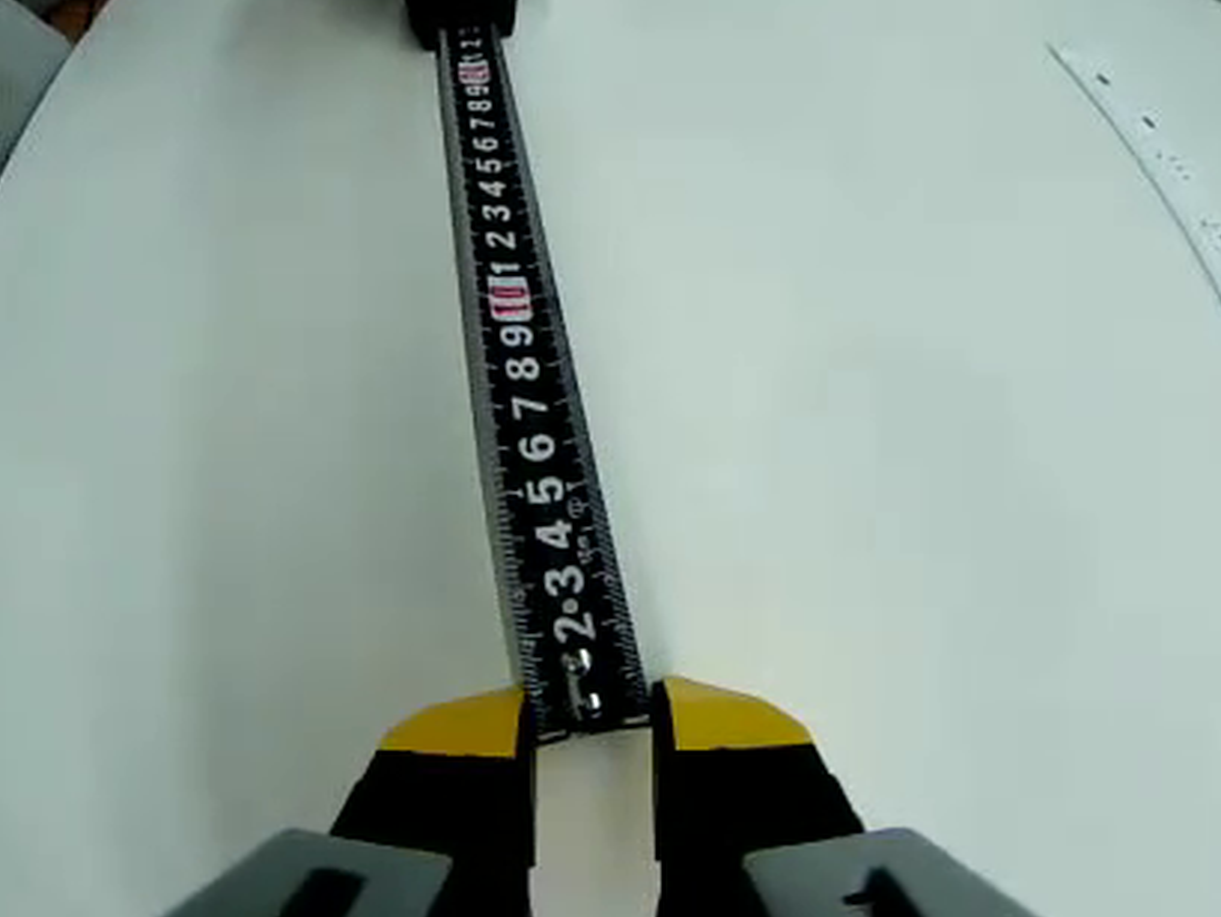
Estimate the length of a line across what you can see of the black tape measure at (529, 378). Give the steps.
Actual size ≈ 2.3 cm
Edges: (475, 391), (571, 369)
Size in the image = √((571 - 475)² + (391 - 369)²) = 98 px
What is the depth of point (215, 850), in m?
0.105
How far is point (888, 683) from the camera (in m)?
0.126
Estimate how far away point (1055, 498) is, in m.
0.143
